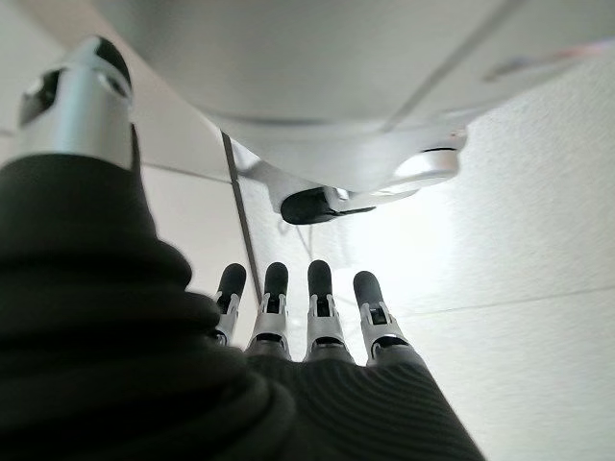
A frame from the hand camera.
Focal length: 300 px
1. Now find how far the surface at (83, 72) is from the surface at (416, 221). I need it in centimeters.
Approx. 57.5 cm.
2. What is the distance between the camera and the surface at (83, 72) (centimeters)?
Approx. 7.1 cm.
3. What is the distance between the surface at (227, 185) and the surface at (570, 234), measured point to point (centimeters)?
Approx. 58.8 cm.
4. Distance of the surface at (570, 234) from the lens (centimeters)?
Approx. 52.4 cm.
